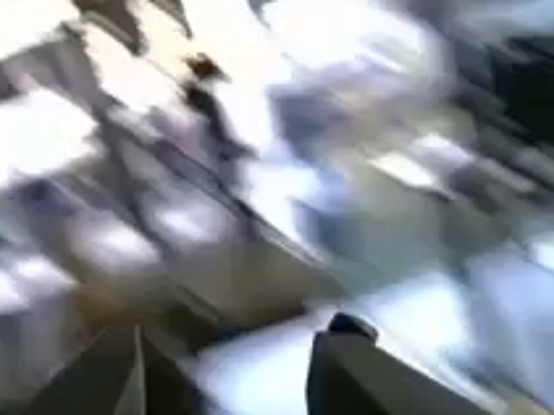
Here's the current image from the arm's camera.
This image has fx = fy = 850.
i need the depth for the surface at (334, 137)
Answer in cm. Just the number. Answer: 285.3
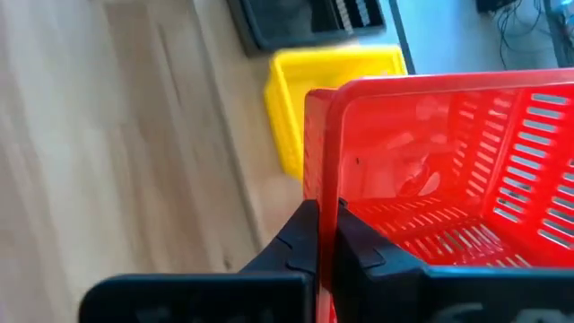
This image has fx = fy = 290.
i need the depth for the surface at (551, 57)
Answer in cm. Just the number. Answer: 271.8
